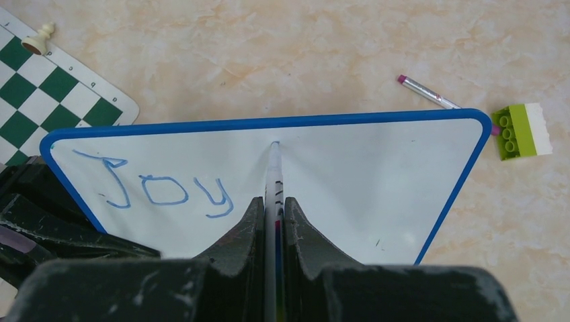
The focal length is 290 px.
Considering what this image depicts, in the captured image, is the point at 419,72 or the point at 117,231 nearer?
the point at 117,231

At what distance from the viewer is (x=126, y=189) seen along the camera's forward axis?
0.694ft

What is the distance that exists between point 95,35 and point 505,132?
0.55 metres

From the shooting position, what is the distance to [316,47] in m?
0.39

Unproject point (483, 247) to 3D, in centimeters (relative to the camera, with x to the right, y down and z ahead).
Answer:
(24.0, 10.3, 34.8)

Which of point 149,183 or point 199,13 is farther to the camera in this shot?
point 199,13

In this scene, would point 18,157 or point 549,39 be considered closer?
point 18,157

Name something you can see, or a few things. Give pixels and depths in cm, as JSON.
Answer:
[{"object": "white marker", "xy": [274, 175], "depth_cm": 16.2}, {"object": "pink-tipped pen", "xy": [430, 93], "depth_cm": 37.1}, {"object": "pawn", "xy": [40, 41], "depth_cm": 36.8}]

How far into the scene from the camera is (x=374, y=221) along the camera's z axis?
255 millimetres

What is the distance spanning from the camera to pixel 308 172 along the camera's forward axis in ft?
0.69

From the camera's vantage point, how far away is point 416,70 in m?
0.38

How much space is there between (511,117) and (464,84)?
0.07 meters

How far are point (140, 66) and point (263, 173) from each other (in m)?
0.28

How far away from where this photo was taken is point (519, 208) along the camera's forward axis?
35.7 cm

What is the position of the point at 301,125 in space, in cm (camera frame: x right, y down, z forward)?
(1.0, -2.4, 18.2)

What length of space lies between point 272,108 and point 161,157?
0.663 ft

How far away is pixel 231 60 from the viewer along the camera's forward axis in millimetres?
383

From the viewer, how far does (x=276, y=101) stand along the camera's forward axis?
374mm
